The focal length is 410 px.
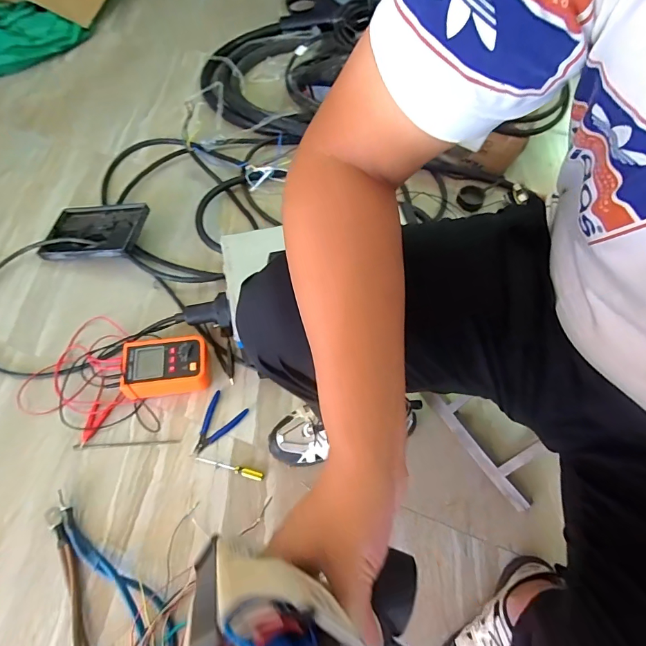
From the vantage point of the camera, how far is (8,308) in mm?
952

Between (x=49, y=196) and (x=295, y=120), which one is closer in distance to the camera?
(x=49, y=196)

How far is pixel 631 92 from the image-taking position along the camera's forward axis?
0.197 meters

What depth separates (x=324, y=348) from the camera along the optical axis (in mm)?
284

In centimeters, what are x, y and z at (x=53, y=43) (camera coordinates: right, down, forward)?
(-100.4, -104.0, 151.3)

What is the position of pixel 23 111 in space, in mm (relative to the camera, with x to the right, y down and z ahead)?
(-1031, -731, 1399)

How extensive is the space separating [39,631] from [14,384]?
1.508ft

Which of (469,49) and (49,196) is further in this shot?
(49,196)

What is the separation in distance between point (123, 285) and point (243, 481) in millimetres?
586

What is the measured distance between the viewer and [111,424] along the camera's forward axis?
809mm

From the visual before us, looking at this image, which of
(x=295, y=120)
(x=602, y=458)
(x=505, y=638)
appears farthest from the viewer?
(x=295, y=120)

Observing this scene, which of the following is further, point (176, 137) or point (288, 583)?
point (176, 137)

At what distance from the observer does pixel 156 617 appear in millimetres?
636

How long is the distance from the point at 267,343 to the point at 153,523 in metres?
0.555

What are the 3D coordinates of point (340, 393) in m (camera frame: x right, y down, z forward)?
(0.012, 0.048, 0.275)

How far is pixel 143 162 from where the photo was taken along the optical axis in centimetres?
118.9

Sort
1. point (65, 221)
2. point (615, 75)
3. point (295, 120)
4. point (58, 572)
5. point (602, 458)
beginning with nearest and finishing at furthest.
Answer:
point (615, 75) → point (602, 458) → point (58, 572) → point (65, 221) → point (295, 120)

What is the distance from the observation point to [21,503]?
741mm

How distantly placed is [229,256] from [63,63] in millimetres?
1302

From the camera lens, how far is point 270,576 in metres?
0.206

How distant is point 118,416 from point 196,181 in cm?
70.2

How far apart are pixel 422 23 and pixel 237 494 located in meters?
0.741

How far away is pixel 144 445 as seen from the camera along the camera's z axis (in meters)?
0.792
